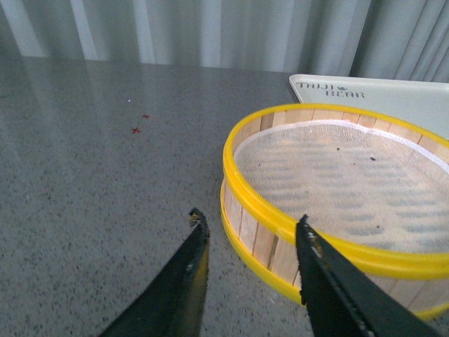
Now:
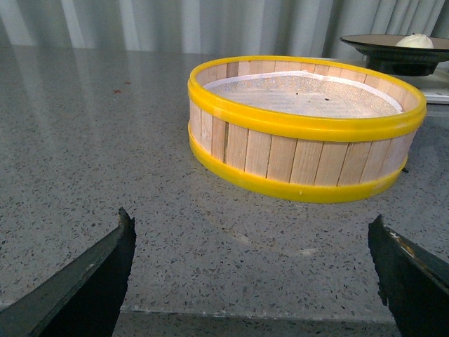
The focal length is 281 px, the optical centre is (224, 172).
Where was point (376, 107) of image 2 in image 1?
[433, 177]
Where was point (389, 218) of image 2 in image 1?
out of view
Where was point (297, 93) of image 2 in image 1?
[339, 149]
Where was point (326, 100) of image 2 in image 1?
[372, 160]
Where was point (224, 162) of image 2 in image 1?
[269, 269]
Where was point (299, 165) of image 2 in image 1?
hidden
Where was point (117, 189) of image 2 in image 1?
hidden
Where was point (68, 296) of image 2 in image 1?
on the gripper
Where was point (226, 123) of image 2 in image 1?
[276, 237]
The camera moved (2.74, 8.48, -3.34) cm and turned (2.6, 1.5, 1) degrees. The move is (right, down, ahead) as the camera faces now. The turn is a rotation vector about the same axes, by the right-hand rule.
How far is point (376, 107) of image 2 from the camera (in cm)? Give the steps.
Same point in image 1: (433, 177)
Lens distortion: small
Corrected for the turn = (433, 177) rotated by (-2.6, -1.5, -1) degrees = (422, 186)
Disparity in y = 186 - 107 = 79 px
Pixels from centre = 186 - 172 = 14 px
Depth = (focal length * move down - pixels from centre * move ahead) / disparity = (281 * 8.48 - 14 * (-3.34)) / 79 = (2382.88 - (-46.76)) / 79 = 2429.64 / 79 = 30.8 cm
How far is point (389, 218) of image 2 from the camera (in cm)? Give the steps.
Same point in image 1: out of view, so can't triangulate
Depth ~ 20.4 cm
